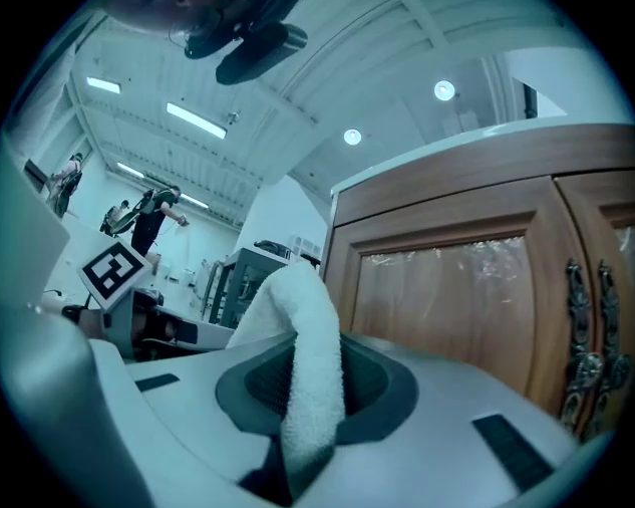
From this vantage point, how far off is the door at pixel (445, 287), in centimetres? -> 10.7
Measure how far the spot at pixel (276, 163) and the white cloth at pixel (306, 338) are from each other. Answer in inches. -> 128.6
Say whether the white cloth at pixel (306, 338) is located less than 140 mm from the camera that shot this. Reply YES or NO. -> YES.
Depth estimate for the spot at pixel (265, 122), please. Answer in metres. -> 1.953
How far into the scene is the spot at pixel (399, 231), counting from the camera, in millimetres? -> 155
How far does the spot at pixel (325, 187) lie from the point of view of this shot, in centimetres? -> 728.1
